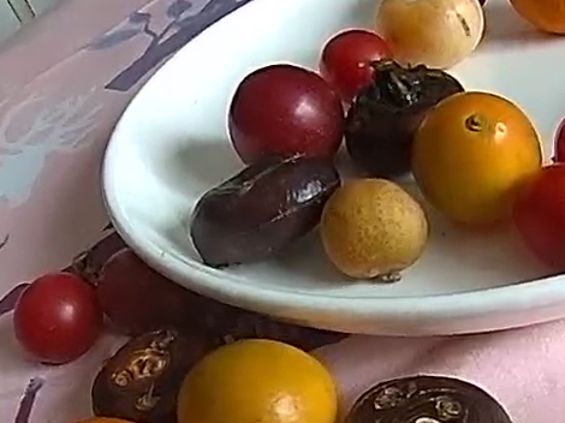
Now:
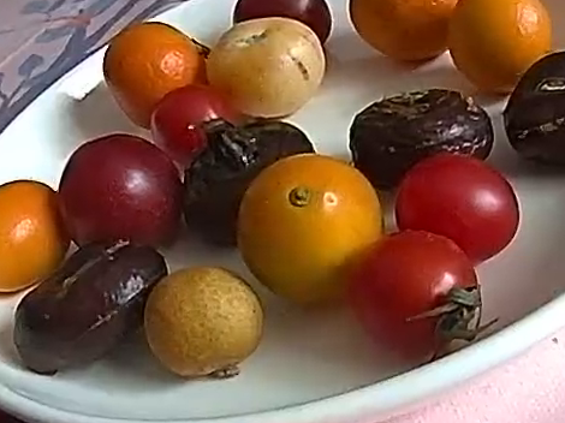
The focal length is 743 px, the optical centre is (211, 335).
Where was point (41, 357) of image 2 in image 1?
[217, 250]
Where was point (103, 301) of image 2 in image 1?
[285, 197]
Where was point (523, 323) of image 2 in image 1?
out of view
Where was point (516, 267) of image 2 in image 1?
out of view
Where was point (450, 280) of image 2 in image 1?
out of view
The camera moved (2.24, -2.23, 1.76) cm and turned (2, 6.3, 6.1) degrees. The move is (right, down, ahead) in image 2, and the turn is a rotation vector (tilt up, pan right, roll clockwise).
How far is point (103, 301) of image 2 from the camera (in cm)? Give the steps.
In image 1: (285, 197)
Lens distortion: small
With the camera's turn undone = (285, 197) rotated by (-2, -6.3, -6.1) degrees = (189, 221)
Disparity in x = 189 − 103 = 86 px
Pixels from centre = 189 − 211 = -22 px
Depth = (focal length × move right − pixels from centre × move ahead) ÷ disparity = (743 × 2.24 − (-22) × 1.76) ÷ 86 = (1664.32 − (-38.72)) ÷ 86 = 1703.04 ÷ 86 = 19.8 cm
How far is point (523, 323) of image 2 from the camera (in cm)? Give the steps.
In image 1: out of view, so can't triangulate
Estimated depth ≈ 12.8 cm
